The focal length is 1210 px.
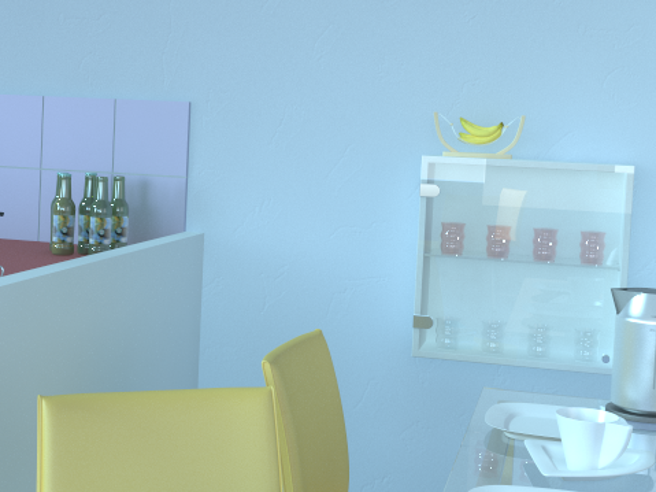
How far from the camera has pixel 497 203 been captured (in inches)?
106

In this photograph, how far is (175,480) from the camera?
5.53 ft

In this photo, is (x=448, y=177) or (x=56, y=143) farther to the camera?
(x=56, y=143)

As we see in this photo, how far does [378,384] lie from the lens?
2938 millimetres

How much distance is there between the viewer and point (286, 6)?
9.52ft

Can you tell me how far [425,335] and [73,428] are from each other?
1.25m

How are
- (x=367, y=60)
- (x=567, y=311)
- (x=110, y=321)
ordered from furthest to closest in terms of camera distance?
(x=367, y=60) > (x=567, y=311) > (x=110, y=321)

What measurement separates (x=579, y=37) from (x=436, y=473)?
107cm

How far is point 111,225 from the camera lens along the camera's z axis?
2831 mm

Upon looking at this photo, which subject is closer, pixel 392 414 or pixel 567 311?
pixel 567 311

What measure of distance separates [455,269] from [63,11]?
46.6 inches

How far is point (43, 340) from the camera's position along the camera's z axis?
2.10 metres

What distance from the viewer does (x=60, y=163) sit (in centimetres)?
304

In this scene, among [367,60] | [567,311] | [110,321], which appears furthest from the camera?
[367,60]

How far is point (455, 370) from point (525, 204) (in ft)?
1.51

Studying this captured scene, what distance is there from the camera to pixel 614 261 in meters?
2.65

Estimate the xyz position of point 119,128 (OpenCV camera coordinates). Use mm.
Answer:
(-520, -294, 2996)

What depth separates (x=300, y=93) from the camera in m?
2.91

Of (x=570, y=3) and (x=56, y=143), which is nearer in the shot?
(x=570, y=3)

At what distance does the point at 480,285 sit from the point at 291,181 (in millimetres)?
537

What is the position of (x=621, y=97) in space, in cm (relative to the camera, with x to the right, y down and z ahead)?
(66, -33, 277)

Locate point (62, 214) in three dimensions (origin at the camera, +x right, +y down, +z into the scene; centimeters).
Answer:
(-61, -7, 277)

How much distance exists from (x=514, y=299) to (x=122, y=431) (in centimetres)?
125
